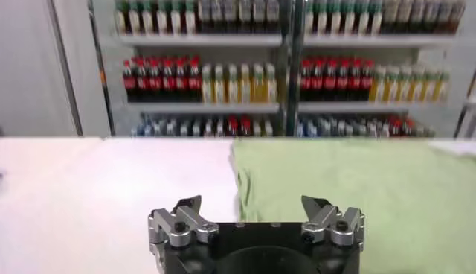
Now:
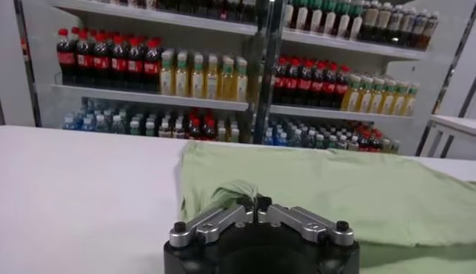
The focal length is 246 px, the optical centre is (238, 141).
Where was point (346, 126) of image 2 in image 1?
[377, 116]
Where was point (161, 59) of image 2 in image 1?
[202, 75]
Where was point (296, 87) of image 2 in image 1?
[322, 85]
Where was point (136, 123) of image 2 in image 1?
[185, 128]
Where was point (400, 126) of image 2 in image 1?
[435, 113]
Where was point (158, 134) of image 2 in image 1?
[203, 136]
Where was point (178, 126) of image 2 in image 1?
[219, 129]
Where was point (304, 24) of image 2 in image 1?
[325, 28]
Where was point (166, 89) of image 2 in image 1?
[208, 99]
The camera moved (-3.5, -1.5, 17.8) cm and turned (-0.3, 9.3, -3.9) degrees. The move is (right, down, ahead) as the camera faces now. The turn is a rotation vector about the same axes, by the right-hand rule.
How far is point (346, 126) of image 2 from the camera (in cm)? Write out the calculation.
Match in image 1: (377, 116)
Lens distortion: small
Without the rotation = (377, 116) rotated by (0.3, -9.3, 3.9) degrees = (330, 124)
Parallax in x = 330 − 346 = -16 px
Pixels from centre = 330 − 238 = 92 px
Depth = (focal length × move right − pixels from centre × move ahead) / parallax = (246 × (-3.5) − 92 × 17.8) / (-16) = (-861 − 1637.6) / (-16) = -2498.6 / (-16) = 156.2 cm
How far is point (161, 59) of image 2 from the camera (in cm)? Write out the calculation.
Match in image 1: (202, 75)
Lens distortion: small
Without the rotation = (202, 75) rotated by (0.3, -9.3, 3.9) degrees = (165, 67)
Parallax in y = 67 − 59 = 8 px, too small to triangulate
Estimated depth ≈ 115.0 cm
